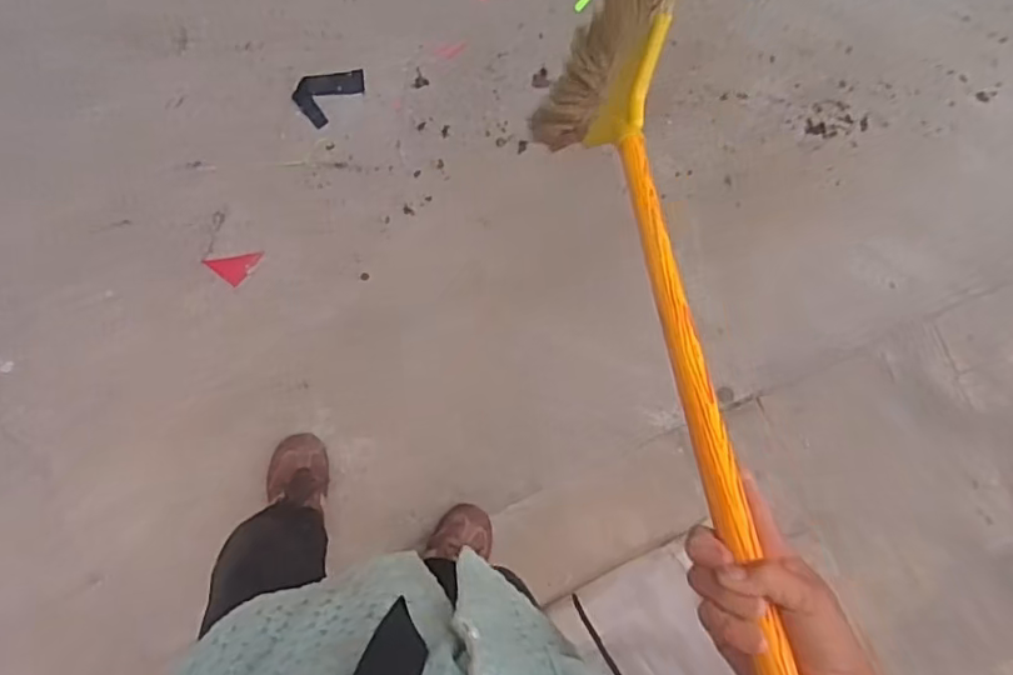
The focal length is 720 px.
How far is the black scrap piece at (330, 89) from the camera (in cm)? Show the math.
Opposite edges: (306, 118), (363, 70)
True size ≈ 12.8 cm
Apparent size = √((363 - 306)² + (118 - 70)²) = 75 px
Depth = focal length · true size / apparent size = 720 · 12.8 / 75 = 122.9 cm
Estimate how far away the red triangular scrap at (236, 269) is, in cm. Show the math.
Opposite edges: (202, 262), (263, 255)
True size ≈ 10.1 cm
Apparent size = √((263 - 202)² + (262 - 255)²) = 61 px
Depth = focal length · true size / apparent size = 720 · 10.1 / 61 = 119.2 cm
